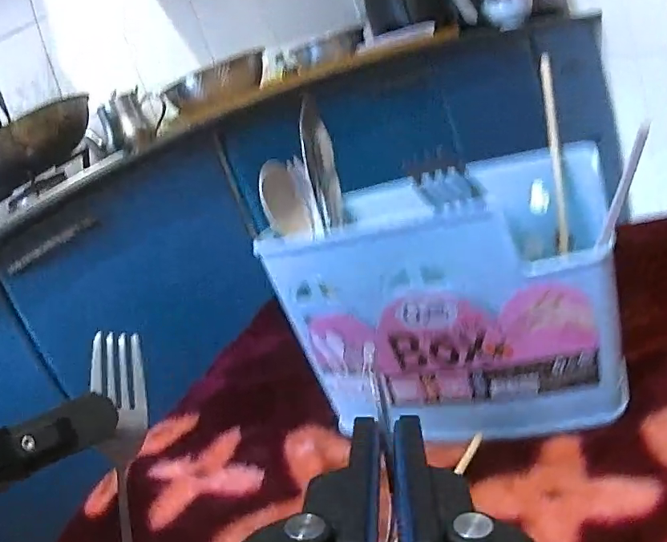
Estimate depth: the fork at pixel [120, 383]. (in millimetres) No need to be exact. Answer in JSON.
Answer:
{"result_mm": 192}
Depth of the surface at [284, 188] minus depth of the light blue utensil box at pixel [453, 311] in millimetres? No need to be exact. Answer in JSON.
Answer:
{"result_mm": 70}
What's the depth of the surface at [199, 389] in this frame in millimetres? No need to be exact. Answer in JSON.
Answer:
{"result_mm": 457}
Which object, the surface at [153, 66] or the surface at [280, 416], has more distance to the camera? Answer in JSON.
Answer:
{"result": "surface at [153, 66]"}
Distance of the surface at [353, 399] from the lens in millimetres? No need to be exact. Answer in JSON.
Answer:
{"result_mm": 303}
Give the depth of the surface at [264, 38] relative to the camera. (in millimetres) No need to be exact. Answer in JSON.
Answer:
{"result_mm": 1255}
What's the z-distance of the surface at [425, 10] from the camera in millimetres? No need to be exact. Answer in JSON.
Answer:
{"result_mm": 1124}
